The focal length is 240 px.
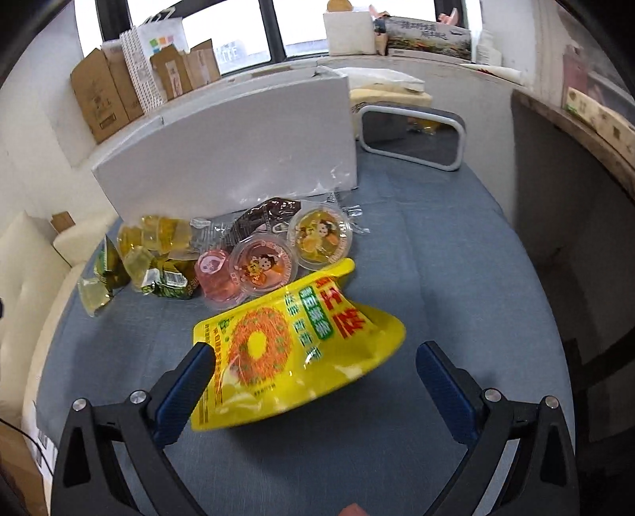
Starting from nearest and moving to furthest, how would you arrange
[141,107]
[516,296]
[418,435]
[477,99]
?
[418,435], [516,296], [477,99], [141,107]

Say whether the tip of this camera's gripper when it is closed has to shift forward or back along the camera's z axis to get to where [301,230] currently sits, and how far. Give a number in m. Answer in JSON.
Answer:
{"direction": "forward", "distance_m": 0.038}

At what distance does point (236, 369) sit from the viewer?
12.5 centimetres

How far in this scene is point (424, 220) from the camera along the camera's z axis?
0.199 m

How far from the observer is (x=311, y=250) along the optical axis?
0.542ft

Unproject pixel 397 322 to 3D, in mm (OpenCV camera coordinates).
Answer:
(41, 24, 112)

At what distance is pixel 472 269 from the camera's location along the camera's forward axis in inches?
6.30

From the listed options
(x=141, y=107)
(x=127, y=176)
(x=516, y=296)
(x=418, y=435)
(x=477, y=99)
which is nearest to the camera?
(x=418, y=435)

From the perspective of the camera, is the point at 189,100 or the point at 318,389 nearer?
the point at 318,389

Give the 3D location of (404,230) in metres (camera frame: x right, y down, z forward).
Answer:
(0.078, -0.037, 0.195)

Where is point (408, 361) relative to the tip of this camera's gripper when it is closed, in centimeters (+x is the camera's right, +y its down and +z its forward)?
(5.6, 1.5, 0.1)

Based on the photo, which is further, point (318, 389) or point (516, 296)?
point (516, 296)

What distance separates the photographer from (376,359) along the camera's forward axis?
0.104 m

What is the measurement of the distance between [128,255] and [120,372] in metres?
0.116

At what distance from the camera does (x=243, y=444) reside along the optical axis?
113 millimetres

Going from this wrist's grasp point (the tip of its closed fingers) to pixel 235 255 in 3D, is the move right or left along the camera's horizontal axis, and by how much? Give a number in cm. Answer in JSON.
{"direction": "left", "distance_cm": 5.4}

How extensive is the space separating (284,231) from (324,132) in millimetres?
98

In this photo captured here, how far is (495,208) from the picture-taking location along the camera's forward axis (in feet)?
0.652

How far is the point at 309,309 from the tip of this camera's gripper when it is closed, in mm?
18

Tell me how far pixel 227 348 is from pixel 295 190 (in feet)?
0.553

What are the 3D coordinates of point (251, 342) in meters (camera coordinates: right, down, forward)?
(-0.036, 0.040, 0.135)

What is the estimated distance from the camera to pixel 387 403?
118 millimetres

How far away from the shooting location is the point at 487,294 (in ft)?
0.476

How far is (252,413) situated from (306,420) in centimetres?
3.4

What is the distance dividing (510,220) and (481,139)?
0.329 m

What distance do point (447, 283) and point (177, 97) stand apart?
3.123ft
